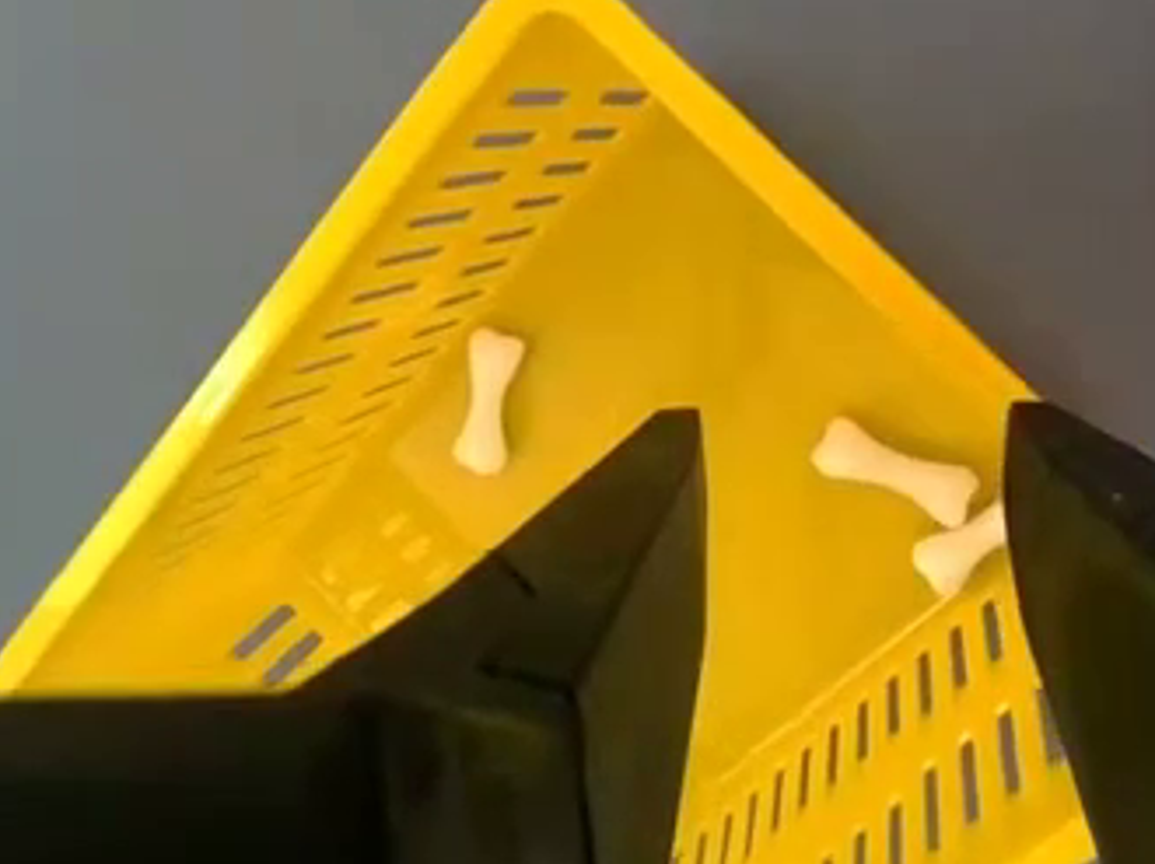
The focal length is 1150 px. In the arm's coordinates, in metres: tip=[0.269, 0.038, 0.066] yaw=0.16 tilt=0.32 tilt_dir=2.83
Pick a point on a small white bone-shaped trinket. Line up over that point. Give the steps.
Small white bone-shaped trinket: pixel (950, 550)
Going straight down, the gripper lands at: (949, 310)
Gap right in the image ≈ 0.002 m
Gap up in the image ≈ -0.037 m
Image right, in the arm's axes = (cos(yaw), sin(yaw)) = (cos(0.16), sin(0.16)) = (0.987, 0.159)
Image up, in the arm's axes = (-sin(yaw), cos(yaw)) = (-0.159, 0.987)
Move = gap right × image right + gap up × image up = 0.002 × (0.987, 0.159) + (-0.037) × (-0.159, 0.987) = (0.008, -0.036) m
Target = tip + move = (0.269, 0.038) + (0.008, -0.036) = (0.277, 0.002) m
Distance to move = √(0.008² + (-0.036)²) = 0.037 m
Already lined up (within 0.02 m)? 0.037 ≥ 0.02, so no
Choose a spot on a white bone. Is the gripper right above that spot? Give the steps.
White bone: pixel (852, 456)
Going straight down, the gripper lands at: (949, 310)
Gap right in the image ≈ -0.014 m
Gap up in the image ≈ -0.023 m
Image right, in the arm's axes = (cos(yaw), sin(yaw)) = (cos(0.16), sin(0.16)) = (0.987, 0.159)
Image up, in the arm's axes = (-sin(yaw), cos(yaw)) = (-0.159, 0.987)
Move = gap right × image right + gap up × image up = -0.014 × (0.987, 0.159) + (-0.023) × (-0.159, 0.987) = (-0.010, -0.025) m
Target = tip + move = (0.269, 0.038) + (-0.010, -0.025) = (0.259, 0.013) m
Distance to move = √((-0.010)² + (-0.025)²) = 0.027 m
Lined up (within 0.02 m)? 0.027 ≥ 0.02, so no
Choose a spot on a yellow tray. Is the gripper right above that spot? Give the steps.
Yellow tray: pixel (572, 211)
Going straight down, the gripper lands at: (949, 310)
Gap right in the image ≈ -0.060 m
Gap up in the image ≈ 0.013 m
Image right, in the arm's axes = (cos(yaw), sin(yaw)) = (cos(0.16), sin(0.16)) = (0.987, 0.159)
Image up, in the arm's axes = (-sin(yaw), cos(yaw)) = (-0.159, 0.987)
Move = gap right × image right + gap up × image up = -0.060 × (0.987, 0.159) + 0.013 × (-0.159, 0.987) = (-0.061, 0.003) m
Target = tip + move = (0.269, 0.038) + (-0.061, 0.003) = (0.208, 0.041) m
Distance to move = √((-0.061)² + 0.003²) = 0.061 m
Lined up (within 0.02 m)? 0.061 ≥ 0.02, so no
